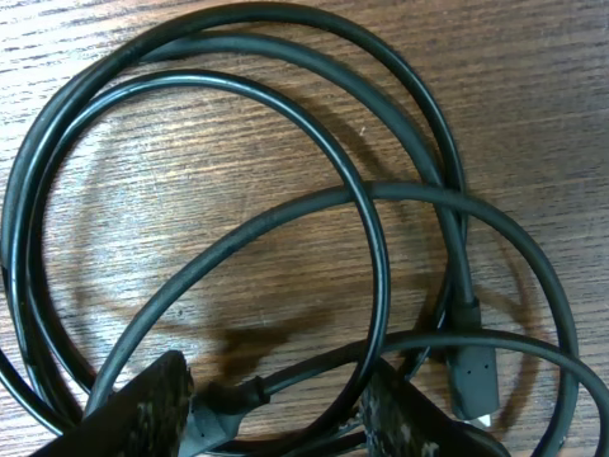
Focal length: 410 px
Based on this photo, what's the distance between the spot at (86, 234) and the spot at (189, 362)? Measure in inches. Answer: 1.7
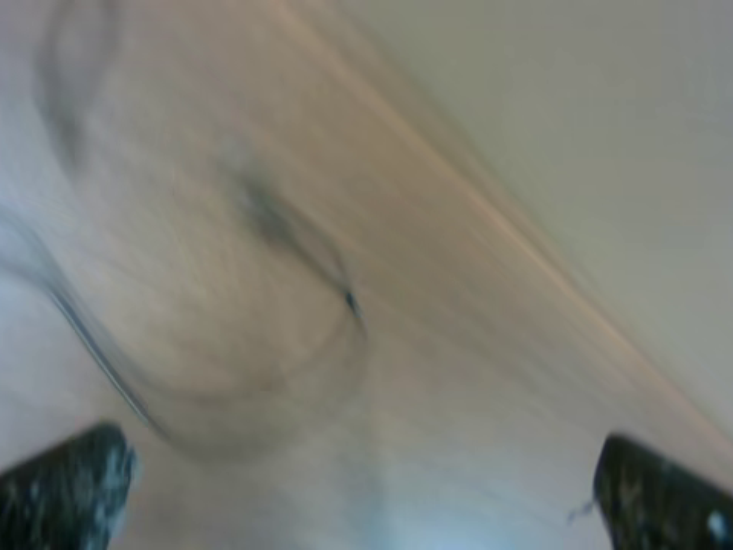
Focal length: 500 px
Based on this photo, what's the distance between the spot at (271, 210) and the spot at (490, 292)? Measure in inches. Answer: 6.2
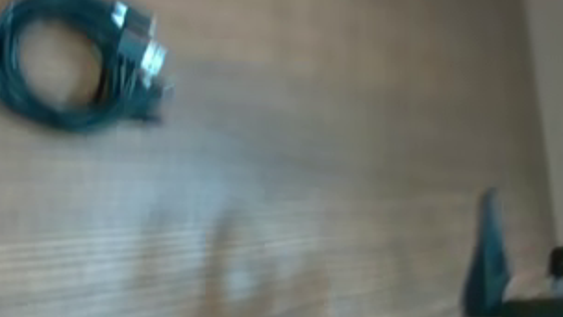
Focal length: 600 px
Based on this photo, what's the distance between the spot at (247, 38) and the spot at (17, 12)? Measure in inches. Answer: 7.8
